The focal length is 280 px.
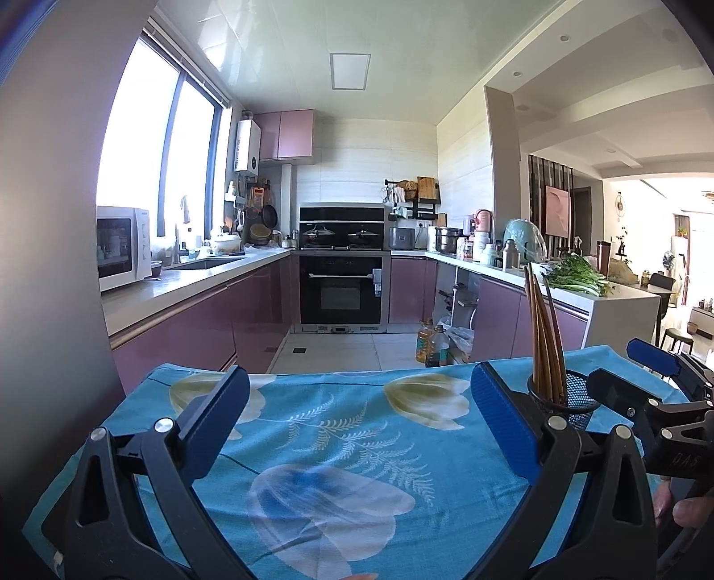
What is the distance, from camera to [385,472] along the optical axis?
228mm

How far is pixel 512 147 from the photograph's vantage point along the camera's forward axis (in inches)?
64.59

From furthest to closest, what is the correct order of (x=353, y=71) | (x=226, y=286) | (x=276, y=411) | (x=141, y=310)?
(x=353, y=71) → (x=226, y=286) → (x=141, y=310) → (x=276, y=411)

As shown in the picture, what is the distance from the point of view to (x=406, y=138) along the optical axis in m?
2.737

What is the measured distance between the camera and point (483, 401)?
96mm

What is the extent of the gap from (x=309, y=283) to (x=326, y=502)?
2288mm

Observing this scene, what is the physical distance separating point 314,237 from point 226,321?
5.303ft

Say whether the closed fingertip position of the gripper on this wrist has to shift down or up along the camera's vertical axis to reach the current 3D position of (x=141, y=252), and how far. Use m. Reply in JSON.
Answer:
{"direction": "up", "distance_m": 0.148}

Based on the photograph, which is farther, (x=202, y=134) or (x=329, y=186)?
(x=329, y=186)

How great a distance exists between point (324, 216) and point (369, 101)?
4.146 feet

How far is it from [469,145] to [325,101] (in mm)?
1419

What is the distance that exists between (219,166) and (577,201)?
4635 mm

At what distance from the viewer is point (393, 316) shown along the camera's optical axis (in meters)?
2.545

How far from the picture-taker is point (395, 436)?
0.284m

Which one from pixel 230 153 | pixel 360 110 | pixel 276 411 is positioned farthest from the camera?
pixel 360 110

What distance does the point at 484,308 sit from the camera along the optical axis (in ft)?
4.540

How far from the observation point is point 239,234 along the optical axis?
7.352ft

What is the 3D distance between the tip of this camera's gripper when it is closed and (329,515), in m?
0.165

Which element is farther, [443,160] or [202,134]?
[443,160]

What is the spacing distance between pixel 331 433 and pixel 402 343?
2.111m

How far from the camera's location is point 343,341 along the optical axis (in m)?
2.355

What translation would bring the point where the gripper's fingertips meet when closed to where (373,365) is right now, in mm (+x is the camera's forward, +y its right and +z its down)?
(1822, 96, 529)

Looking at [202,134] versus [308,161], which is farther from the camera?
[308,161]

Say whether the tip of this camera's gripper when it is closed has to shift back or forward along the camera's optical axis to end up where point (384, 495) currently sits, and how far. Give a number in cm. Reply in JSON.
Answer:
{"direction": "forward", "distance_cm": 6.7}

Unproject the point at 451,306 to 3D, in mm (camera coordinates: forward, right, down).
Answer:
(1914, 660, 130)

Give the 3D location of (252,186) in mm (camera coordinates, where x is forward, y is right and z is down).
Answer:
(2533, -1099, -1040)

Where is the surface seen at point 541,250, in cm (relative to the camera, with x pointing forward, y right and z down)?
(153.2, 121.1, -25.1)
